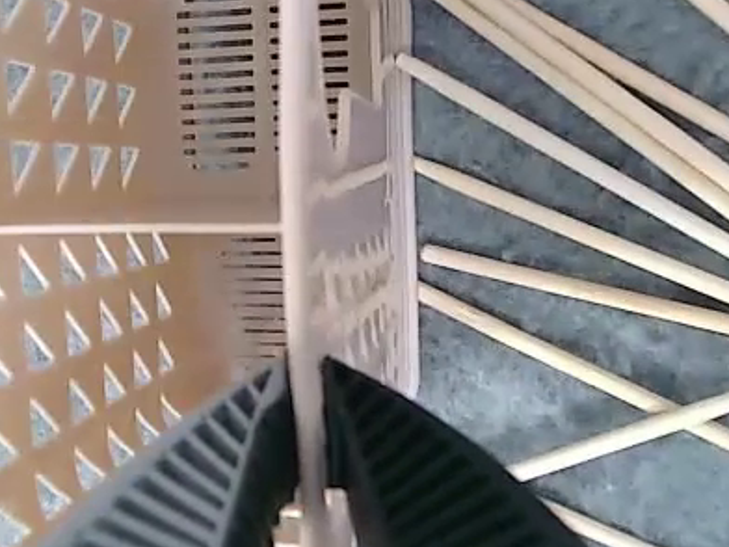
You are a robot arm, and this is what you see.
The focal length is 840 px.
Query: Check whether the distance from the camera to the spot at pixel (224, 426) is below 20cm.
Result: yes
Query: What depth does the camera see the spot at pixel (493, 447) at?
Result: 26.4cm
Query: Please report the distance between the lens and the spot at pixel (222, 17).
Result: 25.1cm
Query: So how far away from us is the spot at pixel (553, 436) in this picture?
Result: 25.7cm
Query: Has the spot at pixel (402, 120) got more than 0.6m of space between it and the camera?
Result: no
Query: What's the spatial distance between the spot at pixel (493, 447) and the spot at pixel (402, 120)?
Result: 10.6cm
